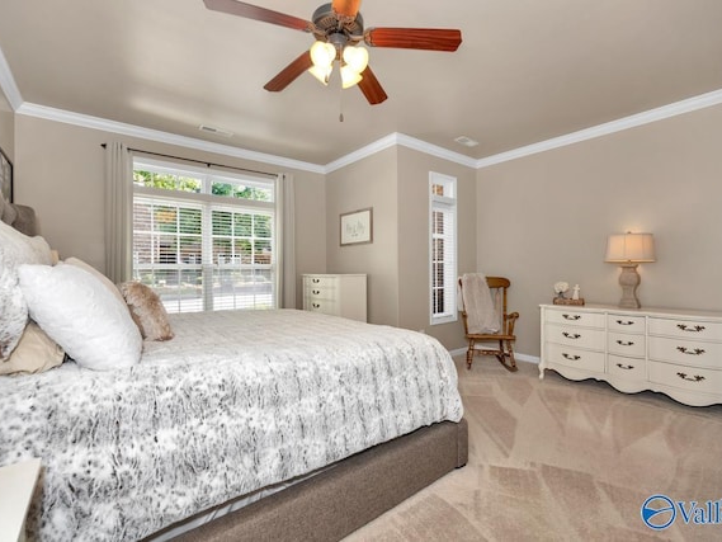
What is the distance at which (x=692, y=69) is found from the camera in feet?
8.74

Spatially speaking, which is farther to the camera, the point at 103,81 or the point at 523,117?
the point at 523,117

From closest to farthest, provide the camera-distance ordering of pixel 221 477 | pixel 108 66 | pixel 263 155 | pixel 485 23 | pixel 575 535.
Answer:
pixel 221 477, pixel 575 535, pixel 485 23, pixel 108 66, pixel 263 155

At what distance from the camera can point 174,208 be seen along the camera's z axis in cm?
405

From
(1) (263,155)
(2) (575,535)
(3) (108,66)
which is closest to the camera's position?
(2) (575,535)

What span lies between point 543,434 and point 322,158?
13.0ft

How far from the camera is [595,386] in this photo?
11.1 ft

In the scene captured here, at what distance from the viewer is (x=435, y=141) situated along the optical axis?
422 centimetres

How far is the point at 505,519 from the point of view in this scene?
5.30ft

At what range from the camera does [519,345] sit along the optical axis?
4.45 metres

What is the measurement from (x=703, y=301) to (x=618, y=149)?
1.64m

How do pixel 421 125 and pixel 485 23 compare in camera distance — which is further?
pixel 421 125

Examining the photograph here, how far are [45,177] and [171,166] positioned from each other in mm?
1091

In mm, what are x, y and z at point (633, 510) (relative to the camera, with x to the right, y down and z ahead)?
(1288, 1130, 1666)

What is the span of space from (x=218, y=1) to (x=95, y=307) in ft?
4.44

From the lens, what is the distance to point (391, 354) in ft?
5.80

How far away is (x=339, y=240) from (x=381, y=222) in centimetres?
87

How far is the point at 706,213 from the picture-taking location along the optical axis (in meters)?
3.11

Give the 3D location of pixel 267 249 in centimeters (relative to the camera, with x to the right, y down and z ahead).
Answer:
(-122, -28, 468)

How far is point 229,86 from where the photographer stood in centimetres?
298

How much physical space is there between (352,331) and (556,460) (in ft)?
4.73

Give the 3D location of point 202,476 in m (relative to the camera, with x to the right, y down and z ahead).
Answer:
(-0.53, 0.68, 1.20)

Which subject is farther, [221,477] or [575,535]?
[575,535]
